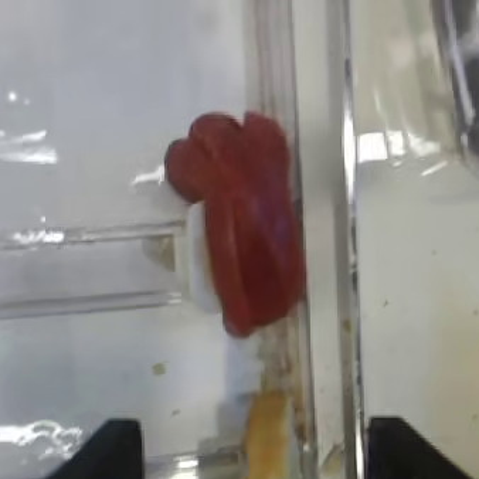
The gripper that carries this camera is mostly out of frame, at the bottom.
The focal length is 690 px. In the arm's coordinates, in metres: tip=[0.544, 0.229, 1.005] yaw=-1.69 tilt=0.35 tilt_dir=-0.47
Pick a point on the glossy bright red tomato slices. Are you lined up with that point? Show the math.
Glossy bright red tomato slices: pixel (243, 218)
Going straight down, the gripper lands at: (197, 354)
Gap right in the picture ≈ 0.013 m
Gap up in the picture ≈ 0.053 m
Picture right, in the arm's axes = (cos(yaw), sin(yaw)) = (cos(-1.69), sin(-1.69)) = (-0.119, -0.993)
Picture up, in the arm's axes = (-sin(yaw), cos(yaw)) = (0.993, -0.119)
Move = gap right × picture right + gap up × picture up = 0.013 × (-0.119, -0.993) + 0.053 × (0.993, -0.119) = (0.051, -0.019) m
Goal = tip + move = (0.544, 0.229) + (0.051, -0.019) = (0.595, 0.210) m
Length of the move = √(0.051² + (-0.019)²) = 0.054 m
Lined up (within 0.02 m)? 0.054 ≥ 0.02, so no
